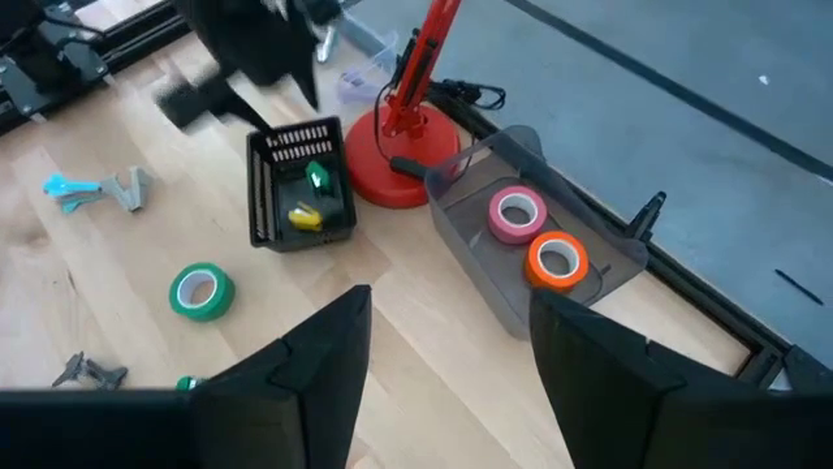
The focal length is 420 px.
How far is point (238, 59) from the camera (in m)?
0.334
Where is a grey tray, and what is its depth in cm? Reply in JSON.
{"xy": [508, 160], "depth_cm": 50.7}
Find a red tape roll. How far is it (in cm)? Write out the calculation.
Location: (516, 233)
Edges: (488, 215), (547, 215)
Size in the image = 547 − 488 = 59 px
True size ≈ 6.3 cm
Depth = focal length × true size ÷ size in the image = 420 × 6.3 ÷ 59 = 44.8 cm
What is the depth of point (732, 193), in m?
1.460
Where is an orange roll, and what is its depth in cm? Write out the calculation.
Location: (553, 241)
Edges: (527, 254), (588, 267)
Size in the image = √((588 − 527)² + (267 − 254)²) = 62 px
True size ≈ 6.3 cm
Depth = focal length × true size ÷ size in the image = 420 × 6.3 ÷ 62 = 42.7 cm
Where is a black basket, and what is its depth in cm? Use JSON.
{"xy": [305, 142], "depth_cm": 52.5}
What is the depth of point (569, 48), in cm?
181.6
